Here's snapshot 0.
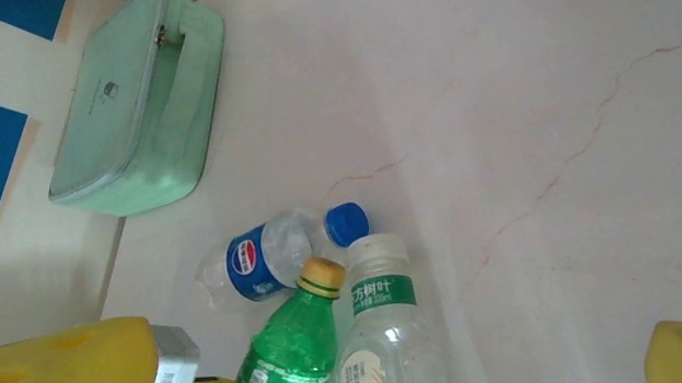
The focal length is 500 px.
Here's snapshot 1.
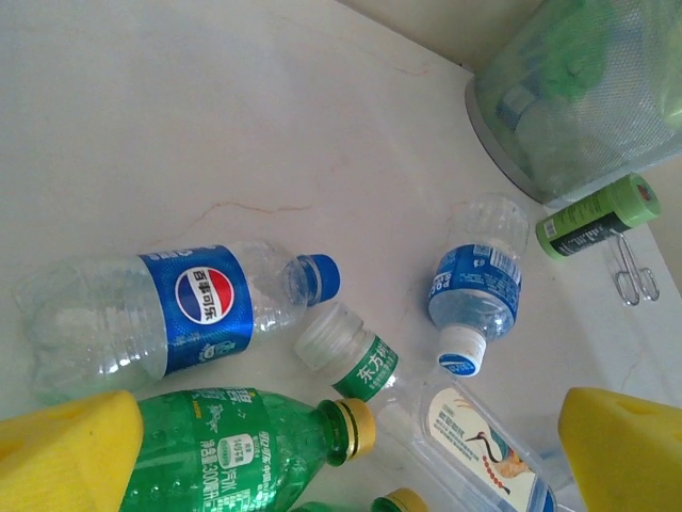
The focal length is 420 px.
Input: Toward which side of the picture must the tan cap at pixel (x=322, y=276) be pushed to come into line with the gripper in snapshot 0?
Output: Right.
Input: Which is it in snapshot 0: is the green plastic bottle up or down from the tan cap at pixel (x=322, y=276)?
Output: Down.
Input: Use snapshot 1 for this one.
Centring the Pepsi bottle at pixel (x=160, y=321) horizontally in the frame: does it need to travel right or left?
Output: Right.
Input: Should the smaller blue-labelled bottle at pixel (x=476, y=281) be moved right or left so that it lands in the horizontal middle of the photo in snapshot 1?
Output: Left.
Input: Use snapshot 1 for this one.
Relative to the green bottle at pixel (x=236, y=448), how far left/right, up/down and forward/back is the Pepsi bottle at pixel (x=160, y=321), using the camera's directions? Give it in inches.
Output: 1.3 in left, 1.9 in up and 0.4 in forward.
